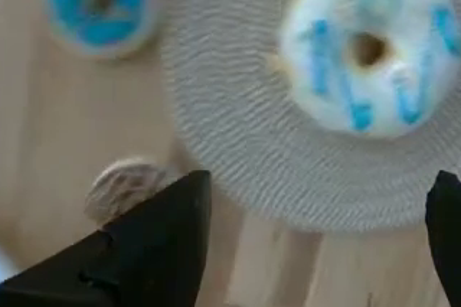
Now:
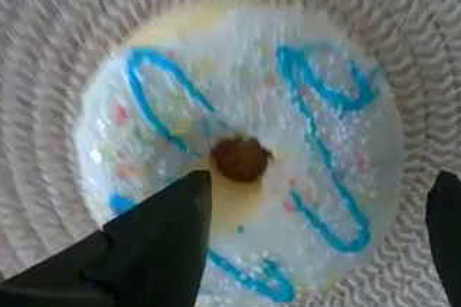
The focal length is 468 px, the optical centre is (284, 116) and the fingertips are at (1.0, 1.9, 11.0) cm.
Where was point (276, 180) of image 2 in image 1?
[396, 64]
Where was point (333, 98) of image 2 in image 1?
[446, 41]
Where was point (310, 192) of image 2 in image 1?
[406, 79]
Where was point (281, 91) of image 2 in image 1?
[427, 23]
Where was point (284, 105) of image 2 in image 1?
[424, 30]
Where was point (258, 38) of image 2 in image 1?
out of view
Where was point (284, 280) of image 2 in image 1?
[367, 117]
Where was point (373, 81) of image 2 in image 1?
[460, 47]
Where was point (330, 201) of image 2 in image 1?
[413, 89]
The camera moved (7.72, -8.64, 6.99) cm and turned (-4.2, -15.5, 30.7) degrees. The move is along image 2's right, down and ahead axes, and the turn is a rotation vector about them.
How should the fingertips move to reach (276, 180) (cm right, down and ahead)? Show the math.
Match in image 1: (396, 64)
Lens distortion: small
Without the rotation = (396, 64) rotated by (4.2, 15.5, -30.7) degrees = (480, -68)
Disparity in y = -68 − 180 = -248 px
Pixels from centre = -68 − 116 = -184 px
Depth = (focal length × move down − pixels from centre × move ahead) ÷ disparity = (468 × (-8.64) − (-184) × 6.99) ÷ (-248) = (-4043.52 − (-1286.16)) ÷ (-248) = -2757.36 ÷ (-248) = 11.1 cm
Right of the camera = (x − centre x) × depth ÷ focal length = (276 − 284) × 11.1 ÷ 468 = -0.2 cm
Down from the camera = (y − centre y) × depth ÷ focal length = (180 − 116) × 11.1 ÷ 468 = 1.5 cm
Offset = (right, down, depth) − fingertips = (-0.2, 1.5, 11.1) − (1.0, 1.9, 11.0) = (-1.2, -0.4, 0.1) cm
Would closing now pinch that exact spot? yes
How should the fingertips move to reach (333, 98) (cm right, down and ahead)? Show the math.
Match in image 1: (446, 41)
Lens distortion: small
Without the rotation = (446, 41) rotated by (4.2, 15.5, -30.7) degrees = (521, -126)
Disparity in y = -126 − 98 = -224 px
Pixels from centre = -126 − 116 = -242 px
Depth = (focal length × move down − pixels from centre × move ahead) ÷ disparity = (468 × (-8.64) − (-242) × 6.99) ÷ (-224) = (-4043.52 − (-1691.58)) ÷ (-224) = -2351.94 ÷ (-224) = 10.5 cm
Right of the camera = (x − centre x) × depth ÷ focal length = (333 − 284) × 10.5 ÷ 468 = 1.1 cm
Down from the camera = (y − centre y) × depth ÷ focal length = (98 − 116) × 10.5 ÷ 468 = -0.4 cm
Offset = (right, down, depth) − fingertips = (1.1, -0.4, 10.5) − (1.0, 1.9, 11.0) = (0.1, -2.3, -0.5) cm
Would closing now pinch that exact spot? no
